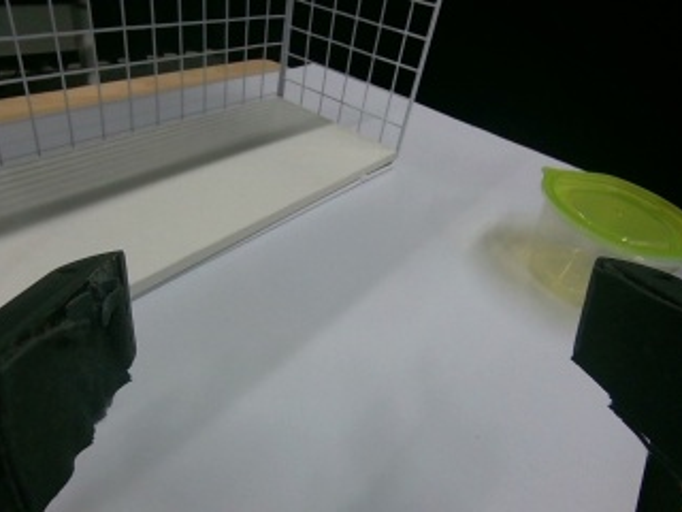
Query: At what distance from the camera does the green-lidded container at [621, 214] appear in centimeters? Digits only.
Result: 31.9
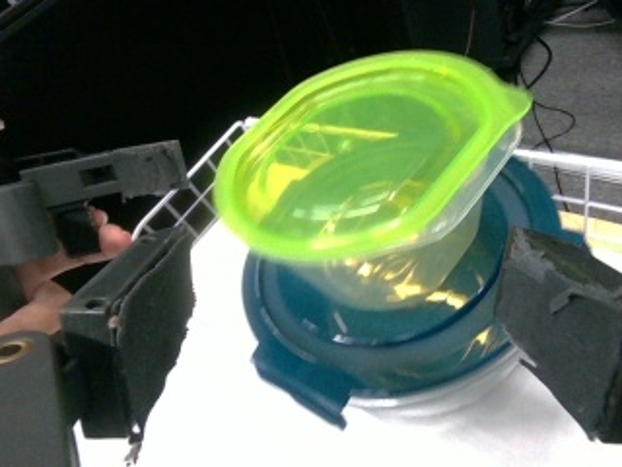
Query: At what distance from the camera does the surface at [175, 308] appear in centimeters? Digits only.
Result: 8.4
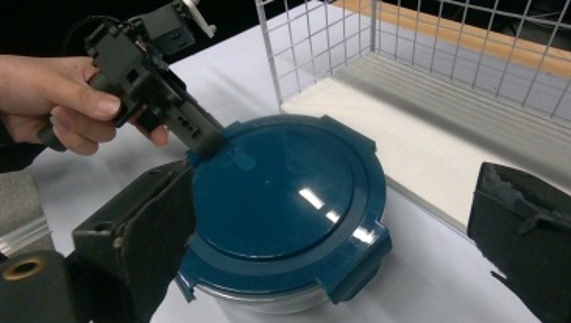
Query: At what distance from the camera does the surface at [16, 92] appear in centimeters? Digits only.
Result: 27.5
